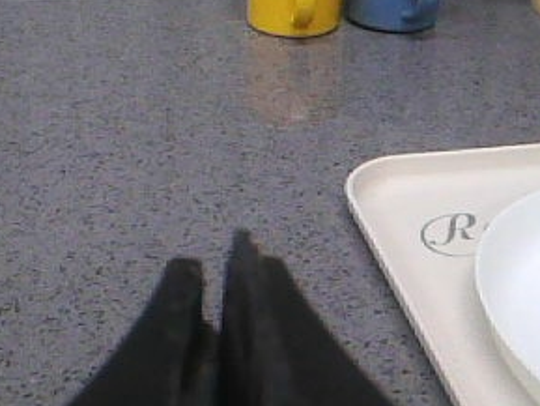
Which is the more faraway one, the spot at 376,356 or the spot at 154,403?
The spot at 376,356.
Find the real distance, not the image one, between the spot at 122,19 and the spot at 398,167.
0.285 m.
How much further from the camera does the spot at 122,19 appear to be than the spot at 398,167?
0.197 m.
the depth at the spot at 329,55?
0.604 m.
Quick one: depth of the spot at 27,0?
0.686 m.
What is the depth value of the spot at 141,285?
0.383 m.
